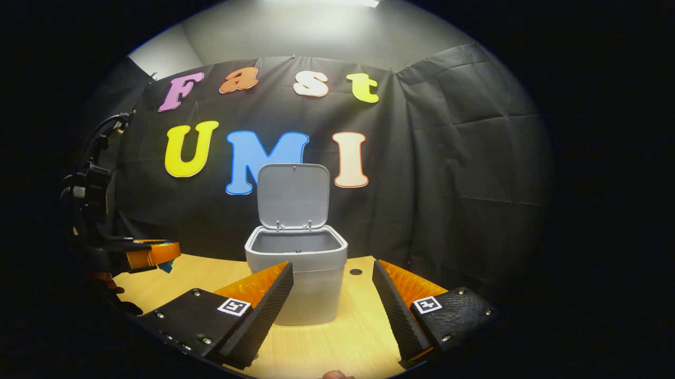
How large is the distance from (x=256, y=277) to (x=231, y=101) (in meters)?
0.86

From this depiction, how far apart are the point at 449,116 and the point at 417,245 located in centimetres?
81.1

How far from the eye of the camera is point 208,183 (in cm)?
57.4

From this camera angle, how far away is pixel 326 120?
720 millimetres

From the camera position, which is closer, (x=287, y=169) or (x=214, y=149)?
(x=287, y=169)

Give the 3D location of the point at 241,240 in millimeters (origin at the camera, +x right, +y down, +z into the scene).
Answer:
(-409, 236, 631)

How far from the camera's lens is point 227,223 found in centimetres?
61.0

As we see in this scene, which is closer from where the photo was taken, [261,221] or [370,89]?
[261,221]

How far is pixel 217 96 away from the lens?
1.789 feet

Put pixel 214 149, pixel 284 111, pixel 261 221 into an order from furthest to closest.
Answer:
pixel 284 111, pixel 214 149, pixel 261 221

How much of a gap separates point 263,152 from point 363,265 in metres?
0.74

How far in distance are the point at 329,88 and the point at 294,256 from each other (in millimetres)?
879

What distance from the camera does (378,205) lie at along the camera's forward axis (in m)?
0.82

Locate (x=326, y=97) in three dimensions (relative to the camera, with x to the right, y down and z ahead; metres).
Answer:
(-0.040, -0.550, 0.715)

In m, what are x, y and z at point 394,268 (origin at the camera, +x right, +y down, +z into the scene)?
(0.051, 0.072, 0.122)

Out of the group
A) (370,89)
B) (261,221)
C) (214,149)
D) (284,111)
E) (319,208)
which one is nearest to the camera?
(261,221)

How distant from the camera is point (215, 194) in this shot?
588 millimetres

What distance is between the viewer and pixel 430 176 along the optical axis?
766 millimetres

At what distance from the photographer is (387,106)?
2.685 ft

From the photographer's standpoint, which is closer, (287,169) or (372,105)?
(287,169)

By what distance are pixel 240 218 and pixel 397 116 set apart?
1.01 metres

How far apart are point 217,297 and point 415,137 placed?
3.355 ft

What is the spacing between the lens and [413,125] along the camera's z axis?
817 mm
